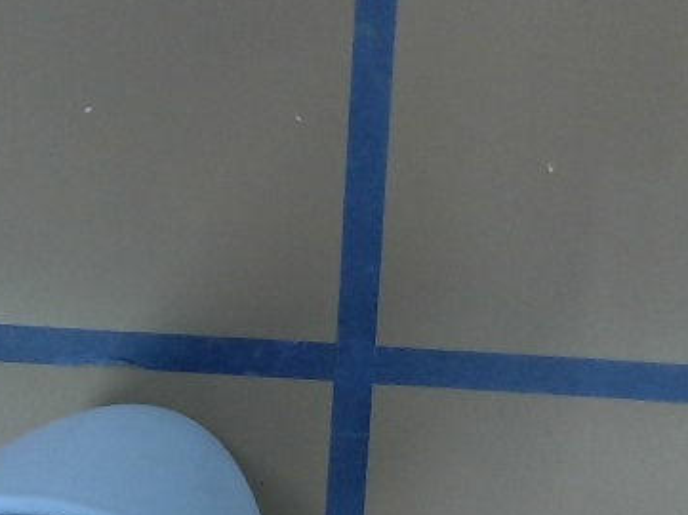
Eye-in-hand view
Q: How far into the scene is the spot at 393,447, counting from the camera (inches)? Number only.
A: 8.8
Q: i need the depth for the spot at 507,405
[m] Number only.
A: 0.224
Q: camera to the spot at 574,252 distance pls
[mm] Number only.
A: 222
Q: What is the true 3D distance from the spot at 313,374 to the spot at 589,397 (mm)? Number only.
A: 68
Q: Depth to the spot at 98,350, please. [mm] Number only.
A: 217
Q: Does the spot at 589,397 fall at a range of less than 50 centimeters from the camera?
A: Yes
